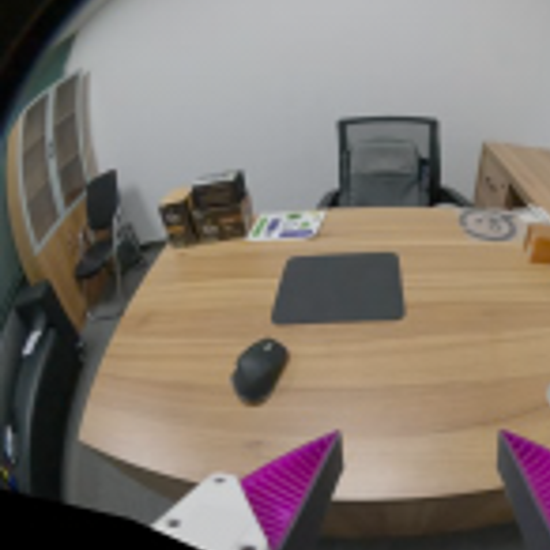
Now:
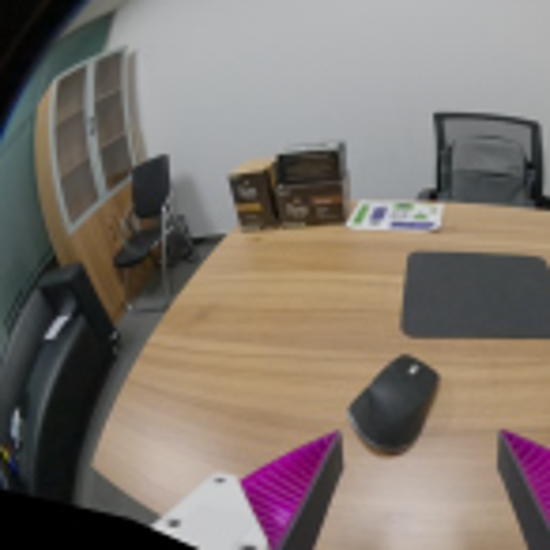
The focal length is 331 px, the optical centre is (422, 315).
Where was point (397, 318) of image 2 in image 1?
[269, 311]
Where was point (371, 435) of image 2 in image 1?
[242, 392]
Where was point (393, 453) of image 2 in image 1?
[255, 404]
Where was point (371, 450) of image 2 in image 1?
[242, 402]
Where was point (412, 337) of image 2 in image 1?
[277, 324]
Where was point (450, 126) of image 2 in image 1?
[351, 131]
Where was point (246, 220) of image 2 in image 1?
[174, 239]
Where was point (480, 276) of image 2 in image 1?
[337, 274]
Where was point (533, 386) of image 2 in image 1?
[357, 357]
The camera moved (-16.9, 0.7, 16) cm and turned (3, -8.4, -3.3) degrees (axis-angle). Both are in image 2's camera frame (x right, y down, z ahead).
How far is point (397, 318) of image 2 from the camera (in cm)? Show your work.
In image 1: (269, 311)
Lens distortion: too large to triangulate
Depth ≈ 47.0 cm
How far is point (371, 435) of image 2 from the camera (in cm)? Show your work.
In image 1: (242, 392)
Lens distortion: too large to triangulate
Depth ≈ 31.7 cm
